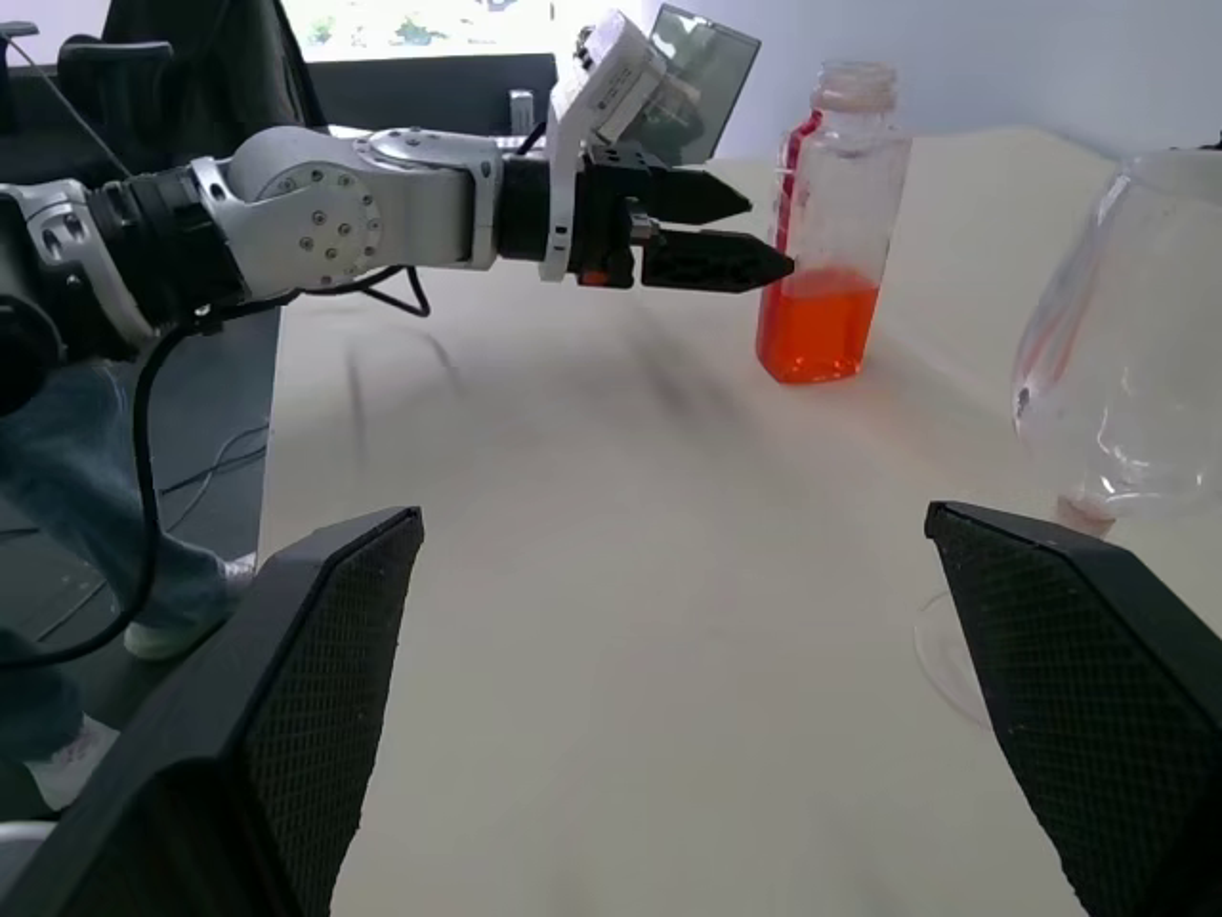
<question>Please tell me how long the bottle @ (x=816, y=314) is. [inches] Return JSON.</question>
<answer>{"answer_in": 6.2}</answer>
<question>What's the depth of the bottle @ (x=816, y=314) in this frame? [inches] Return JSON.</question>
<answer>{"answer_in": 15.3}</answer>
